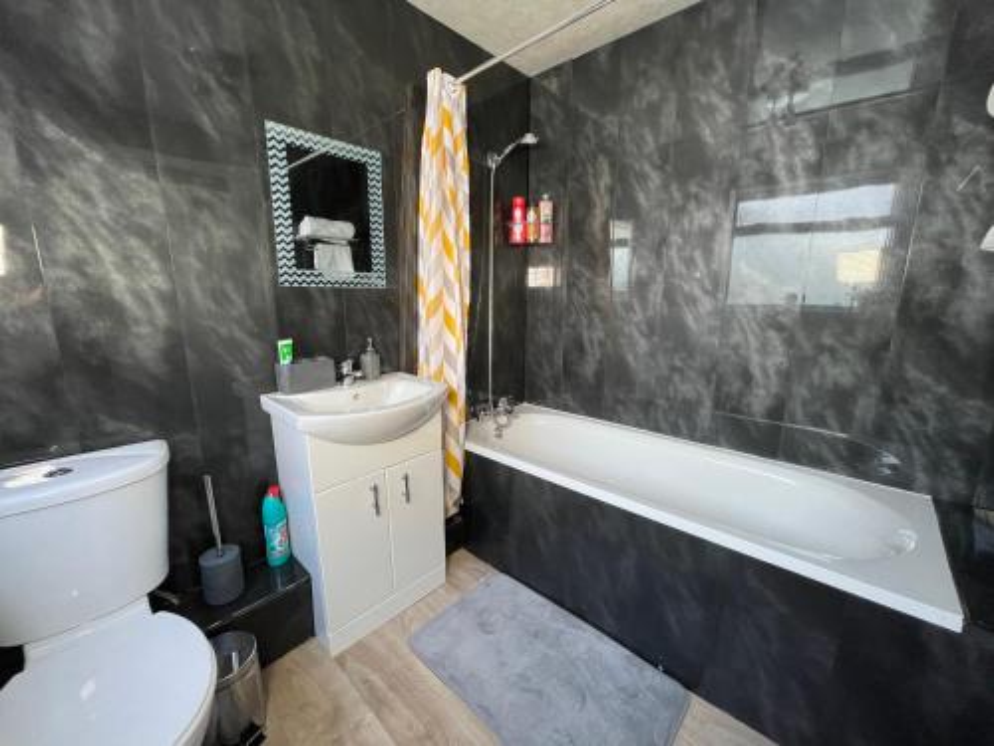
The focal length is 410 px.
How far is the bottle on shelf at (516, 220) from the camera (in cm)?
229.9
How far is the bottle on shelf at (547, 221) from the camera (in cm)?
229.9
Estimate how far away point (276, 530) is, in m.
1.544
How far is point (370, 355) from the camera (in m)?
1.767
